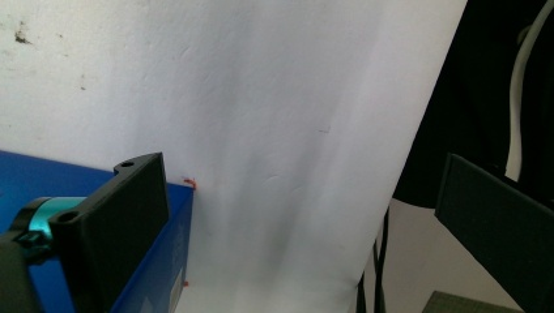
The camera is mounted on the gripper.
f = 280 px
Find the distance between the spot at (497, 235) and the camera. Roughly 7.5 centimetres.
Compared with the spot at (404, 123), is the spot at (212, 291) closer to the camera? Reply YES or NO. NO.
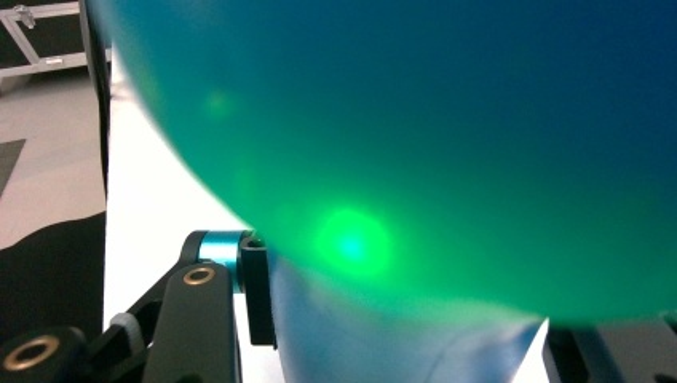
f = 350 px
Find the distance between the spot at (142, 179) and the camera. Roughly 22.0 centimetres.
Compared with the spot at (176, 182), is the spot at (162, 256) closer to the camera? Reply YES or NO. YES.
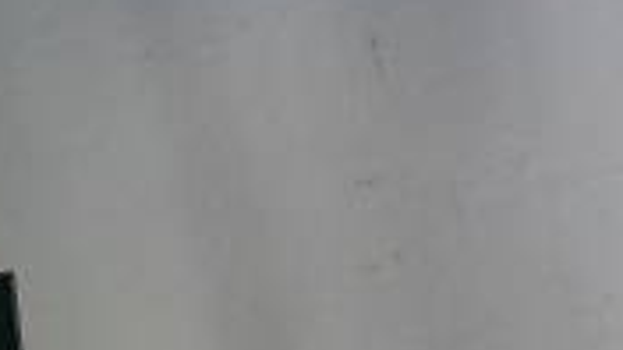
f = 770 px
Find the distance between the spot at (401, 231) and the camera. Roughly 25.2 centimetres.
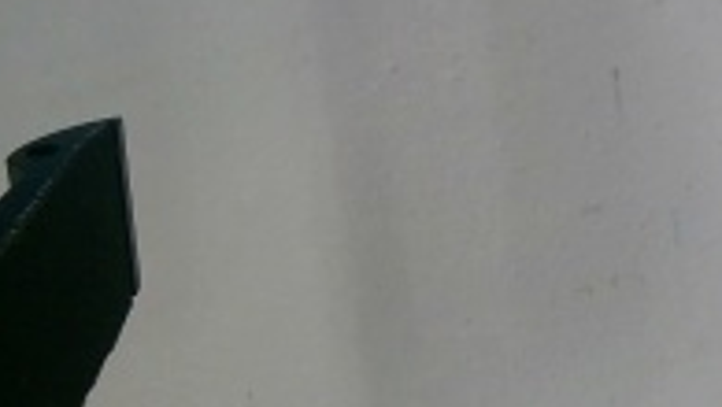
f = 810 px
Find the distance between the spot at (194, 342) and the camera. Roughly 26.0 centimetres.
